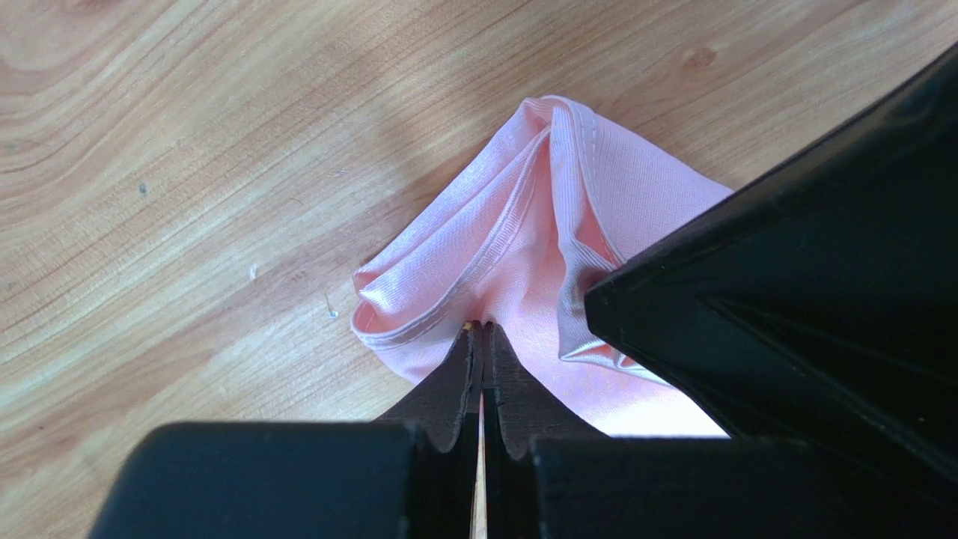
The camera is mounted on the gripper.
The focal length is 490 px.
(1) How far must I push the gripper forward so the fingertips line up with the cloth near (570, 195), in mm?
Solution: 16
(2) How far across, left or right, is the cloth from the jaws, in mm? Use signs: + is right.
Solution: 23
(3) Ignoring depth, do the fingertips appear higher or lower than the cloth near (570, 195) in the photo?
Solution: lower
